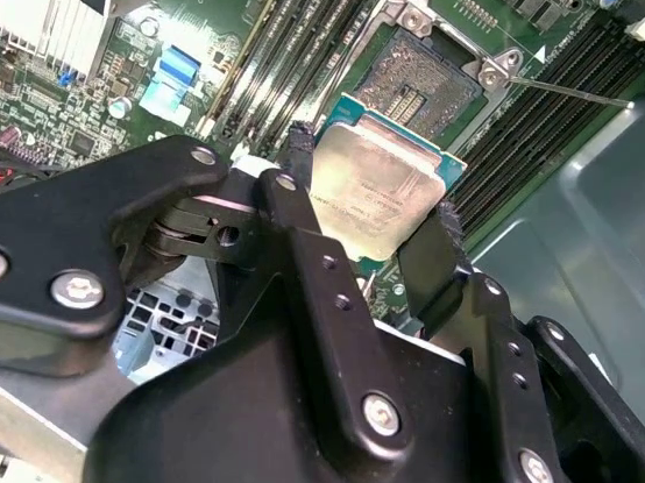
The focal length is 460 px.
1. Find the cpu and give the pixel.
[381, 175]
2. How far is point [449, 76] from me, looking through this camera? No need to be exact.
~0.21 m
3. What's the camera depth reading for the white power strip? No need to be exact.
no white power strip visible
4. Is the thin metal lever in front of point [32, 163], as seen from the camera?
yes
